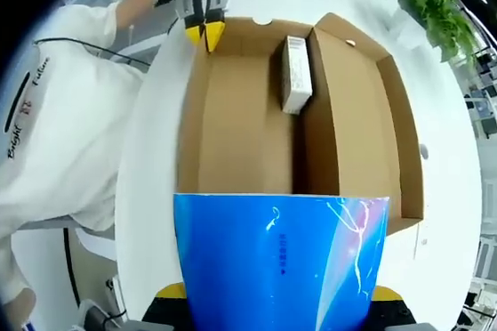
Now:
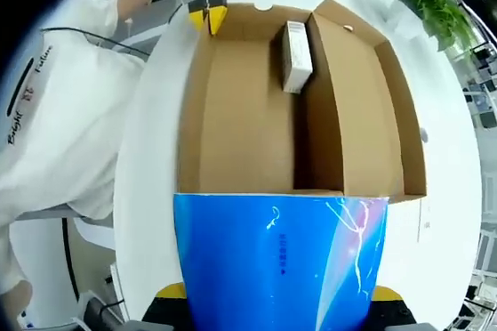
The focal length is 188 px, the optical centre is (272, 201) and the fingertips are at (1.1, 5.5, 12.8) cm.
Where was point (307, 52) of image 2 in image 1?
[307, 70]
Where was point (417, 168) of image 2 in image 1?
[415, 188]
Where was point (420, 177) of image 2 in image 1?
[418, 199]
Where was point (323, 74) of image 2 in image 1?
[322, 95]
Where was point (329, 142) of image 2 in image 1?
[326, 164]
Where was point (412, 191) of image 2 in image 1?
[409, 215]
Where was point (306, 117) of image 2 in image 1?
[304, 139]
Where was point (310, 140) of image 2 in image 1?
[308, 162]
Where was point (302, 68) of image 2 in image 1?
[302, 90]
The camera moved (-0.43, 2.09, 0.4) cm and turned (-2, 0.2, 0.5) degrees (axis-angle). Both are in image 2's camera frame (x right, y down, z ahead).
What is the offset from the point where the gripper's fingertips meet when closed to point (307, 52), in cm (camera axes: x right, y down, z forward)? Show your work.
Match in image 1: (307, 70)
Lens distortion: too large to triangulate
Estimated depth ≈ 19.3 cm
Right of the camera ≈ 4.7 cm
Down from the camera ≈ -20.3 cm
Offset = (right, down, depth) - fingertips = (4.7, -20.3, 19.3) - (1.1, 5.5, 12.8) = (3.6, -25.8, 6.5) cm
Between the fingers? no
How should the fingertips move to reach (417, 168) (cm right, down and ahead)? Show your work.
Match in image 1: (415, 188)
Lens distortion: too large to triangulate
Estimated depth ≈ 21.6 cm
Right of the camera ≈ 21.6 cm
Down from the camera ≈ -4.8 cm
Offset = (right, down, depth) - fingertips = (21.6, -4.8, 21.6) - (1.1, 5.5, 12.8) = (20.5, -10.3, 8.8) cm
Between the fingers? no
